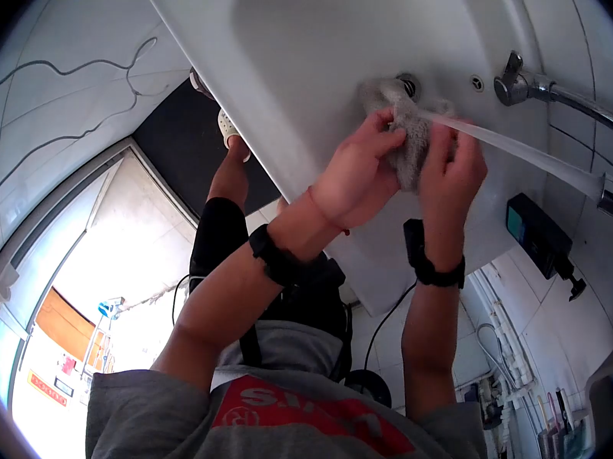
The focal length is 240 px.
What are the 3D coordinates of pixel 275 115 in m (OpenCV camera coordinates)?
(-0.037, -0.133, 0.252)

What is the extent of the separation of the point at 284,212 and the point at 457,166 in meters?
0.180

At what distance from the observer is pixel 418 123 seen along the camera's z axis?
205 millimetres

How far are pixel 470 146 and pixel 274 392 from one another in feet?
1.087

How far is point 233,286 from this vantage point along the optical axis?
24.1 centimetres

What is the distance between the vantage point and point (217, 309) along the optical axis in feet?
0.793

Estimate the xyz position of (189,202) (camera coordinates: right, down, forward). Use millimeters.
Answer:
(-701, -158, 1277)

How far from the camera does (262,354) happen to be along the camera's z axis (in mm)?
359

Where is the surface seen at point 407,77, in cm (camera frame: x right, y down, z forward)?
(18.1, -27.9, 33.6)

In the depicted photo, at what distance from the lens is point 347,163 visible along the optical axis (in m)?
0.199

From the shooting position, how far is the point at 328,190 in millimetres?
213

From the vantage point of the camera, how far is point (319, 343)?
42.3 cm

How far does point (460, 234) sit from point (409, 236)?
0.080 meters

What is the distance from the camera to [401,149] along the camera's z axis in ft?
0.710

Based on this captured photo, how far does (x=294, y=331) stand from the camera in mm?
419
